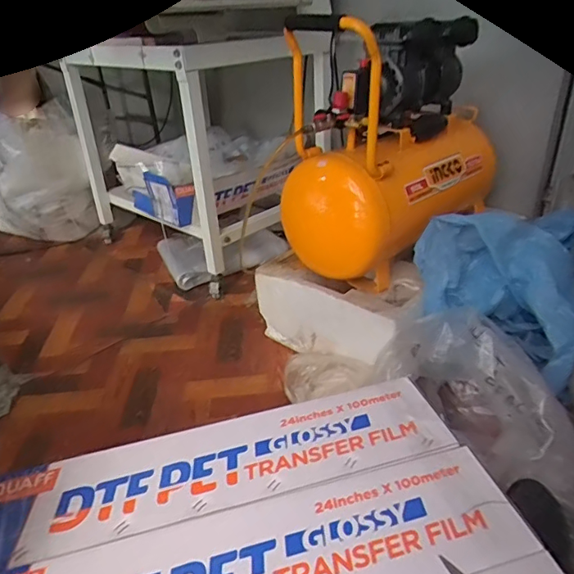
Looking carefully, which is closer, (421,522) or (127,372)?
(421,522)

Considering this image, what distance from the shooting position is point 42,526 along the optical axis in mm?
599

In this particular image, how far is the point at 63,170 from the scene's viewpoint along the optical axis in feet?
6.69

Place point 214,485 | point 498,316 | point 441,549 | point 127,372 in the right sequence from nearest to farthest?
point 441,549 < point 214,485 < point 498,316 < point 127,372

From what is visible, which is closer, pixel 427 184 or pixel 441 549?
pixel 441 549

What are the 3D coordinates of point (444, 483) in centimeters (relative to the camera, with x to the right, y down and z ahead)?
(19.6, 24.5, 60.8)

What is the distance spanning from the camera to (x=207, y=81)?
2257mm

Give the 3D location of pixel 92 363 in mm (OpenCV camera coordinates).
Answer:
(-559, 221, 1406)

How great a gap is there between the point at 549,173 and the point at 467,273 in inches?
22.29

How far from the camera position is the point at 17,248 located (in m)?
2.25

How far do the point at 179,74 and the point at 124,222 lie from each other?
3.380ft

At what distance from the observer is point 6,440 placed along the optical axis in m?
1.17

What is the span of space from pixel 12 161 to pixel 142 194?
55.6 cm

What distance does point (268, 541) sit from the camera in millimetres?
558

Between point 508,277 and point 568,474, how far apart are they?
1.443ft

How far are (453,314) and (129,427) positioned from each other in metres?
0.80

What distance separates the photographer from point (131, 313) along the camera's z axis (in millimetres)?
1649

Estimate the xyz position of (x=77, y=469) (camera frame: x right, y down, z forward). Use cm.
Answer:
(-28.9, 25.2, 67.6)

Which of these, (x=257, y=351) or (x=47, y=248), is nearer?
(x=257, y=351)

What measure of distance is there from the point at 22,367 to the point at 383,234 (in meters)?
1.08

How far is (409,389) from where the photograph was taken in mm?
764

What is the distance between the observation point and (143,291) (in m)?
1.76

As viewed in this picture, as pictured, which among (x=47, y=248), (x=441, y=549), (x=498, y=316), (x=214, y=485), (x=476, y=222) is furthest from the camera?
(x=47, y=248)
